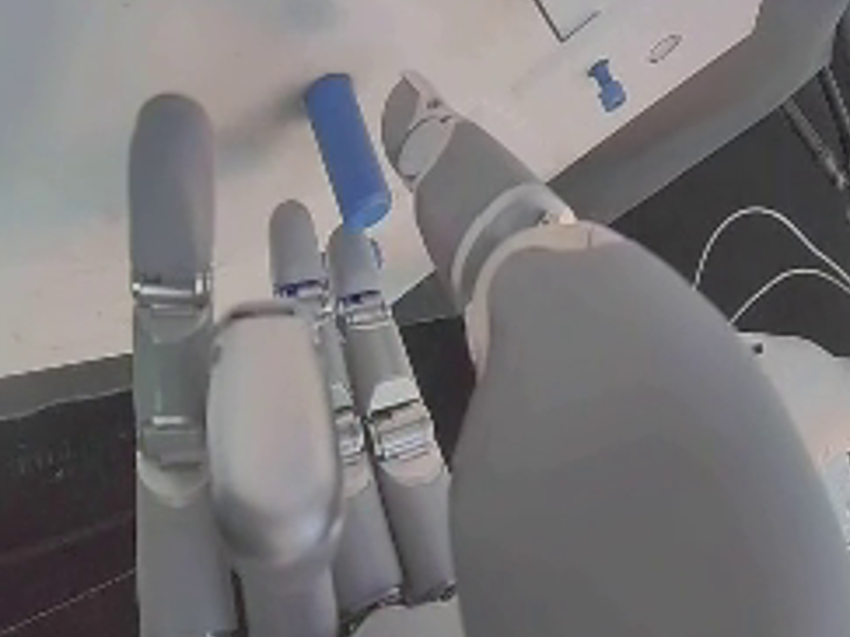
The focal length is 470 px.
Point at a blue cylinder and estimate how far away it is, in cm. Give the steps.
Position in the image: (351, 159)
Endpoints: (323, 77), (372, 227)
Size in the image = √((372 − 323)² + (227 − 77)²) = 158 px
Real size ≈ 4.4 cm
Distance = focal length × real size ÷ size in the image = 470 × 4.4 ÷ 158 = 13.1 cm
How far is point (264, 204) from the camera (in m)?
0.191
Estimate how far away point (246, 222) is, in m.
0.194
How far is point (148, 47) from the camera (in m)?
0.097
